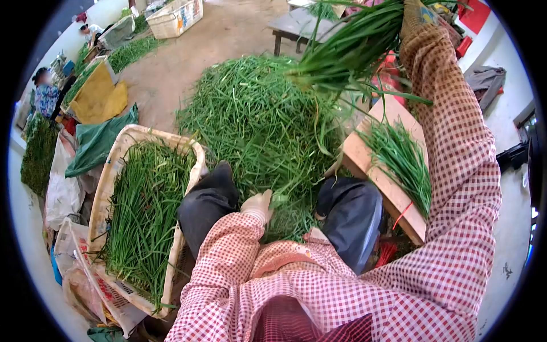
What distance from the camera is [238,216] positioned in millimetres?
426

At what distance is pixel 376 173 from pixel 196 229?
1.829 feet

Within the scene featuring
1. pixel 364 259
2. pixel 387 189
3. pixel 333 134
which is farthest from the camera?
pixel 333 134

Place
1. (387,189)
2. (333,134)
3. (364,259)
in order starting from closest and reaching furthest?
(364,259) → (387,189) → (333,134)

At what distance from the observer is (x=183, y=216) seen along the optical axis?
1.258 ft

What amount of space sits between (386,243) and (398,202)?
47.3 centimetres

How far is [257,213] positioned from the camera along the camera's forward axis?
1.506 feet

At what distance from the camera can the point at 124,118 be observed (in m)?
0.863

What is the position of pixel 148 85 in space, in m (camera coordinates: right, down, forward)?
(-1.075, -0.692, 1.070)

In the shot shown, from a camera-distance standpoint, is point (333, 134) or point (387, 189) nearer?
point (387, 189)

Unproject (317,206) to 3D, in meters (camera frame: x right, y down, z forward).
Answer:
(0.201, 0.188, 0.810)

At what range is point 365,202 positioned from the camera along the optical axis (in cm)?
44.4

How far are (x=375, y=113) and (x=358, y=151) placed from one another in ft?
0.771

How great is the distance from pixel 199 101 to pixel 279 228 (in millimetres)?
897

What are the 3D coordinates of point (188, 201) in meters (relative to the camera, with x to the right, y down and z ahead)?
(-0.220, 0.086, 0.400)

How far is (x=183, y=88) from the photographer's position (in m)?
1.051

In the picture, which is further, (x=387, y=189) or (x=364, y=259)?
(x=387, y=189)

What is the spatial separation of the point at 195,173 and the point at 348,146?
1.664 ft

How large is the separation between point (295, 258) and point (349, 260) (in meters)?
0.167

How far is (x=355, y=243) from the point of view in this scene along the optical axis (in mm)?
399

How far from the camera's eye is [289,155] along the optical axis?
805 mm

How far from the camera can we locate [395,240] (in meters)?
0.780
